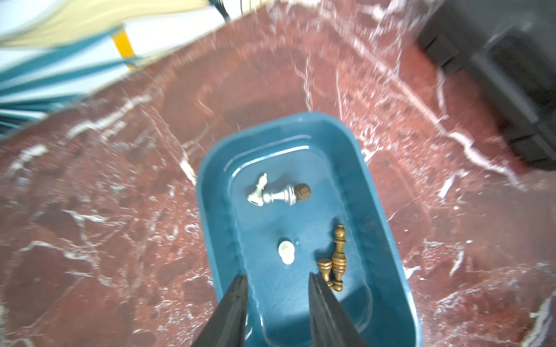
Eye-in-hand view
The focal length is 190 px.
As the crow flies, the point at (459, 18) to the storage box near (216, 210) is 13 inches.
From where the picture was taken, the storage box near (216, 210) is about 8 inches away.
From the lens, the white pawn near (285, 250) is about 9 inches away.
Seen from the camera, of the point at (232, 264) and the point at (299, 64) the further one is the point at (299, 64).
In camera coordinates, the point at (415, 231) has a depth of 10 inches.
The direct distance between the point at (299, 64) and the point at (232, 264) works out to 10 inches.
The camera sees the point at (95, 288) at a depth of 9 inches.
